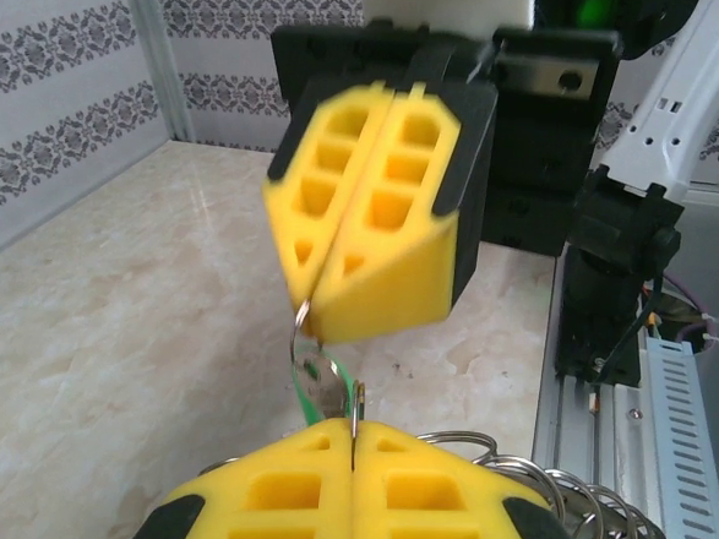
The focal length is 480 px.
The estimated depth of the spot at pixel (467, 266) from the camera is 0.132 metres.
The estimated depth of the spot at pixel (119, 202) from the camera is 0.733 metres.
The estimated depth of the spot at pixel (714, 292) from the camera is 0.517 metres.
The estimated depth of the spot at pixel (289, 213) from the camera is 0.115 metres.
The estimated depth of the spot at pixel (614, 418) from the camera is 0.405 metres.
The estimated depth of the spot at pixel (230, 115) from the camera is 0.917 metres.
